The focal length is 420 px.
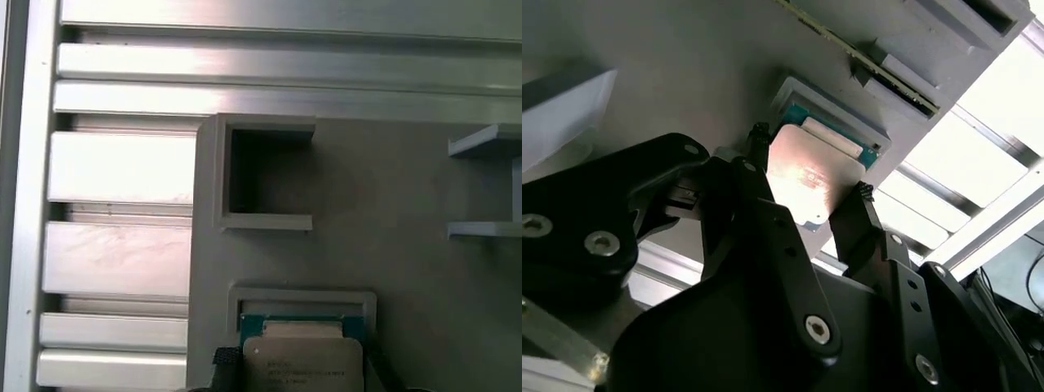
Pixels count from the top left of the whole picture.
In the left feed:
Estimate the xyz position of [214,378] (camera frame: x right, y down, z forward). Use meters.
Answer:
(-0.014, 0.056, 0.129)

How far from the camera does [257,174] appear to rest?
177mm

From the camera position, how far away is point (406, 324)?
173 millimetres

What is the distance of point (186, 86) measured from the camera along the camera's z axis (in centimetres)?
18.9

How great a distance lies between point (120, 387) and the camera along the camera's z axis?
7.21 inches

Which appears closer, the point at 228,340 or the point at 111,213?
the point at 228,340

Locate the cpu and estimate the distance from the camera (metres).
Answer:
(303,390), 0.144 metres

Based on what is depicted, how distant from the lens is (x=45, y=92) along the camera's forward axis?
0.191 metres

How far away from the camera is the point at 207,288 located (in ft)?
0.577

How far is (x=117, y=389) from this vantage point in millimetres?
183

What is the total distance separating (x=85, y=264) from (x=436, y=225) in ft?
0.500

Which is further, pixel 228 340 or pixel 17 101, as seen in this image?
pixel 17 101

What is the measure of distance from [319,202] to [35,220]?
0.408ft

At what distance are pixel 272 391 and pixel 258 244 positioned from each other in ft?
0.189

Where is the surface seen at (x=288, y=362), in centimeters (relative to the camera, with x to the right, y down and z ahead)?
(1.0, 5.8, 14.5)

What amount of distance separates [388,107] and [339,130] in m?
0.027

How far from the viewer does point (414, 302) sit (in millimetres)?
173
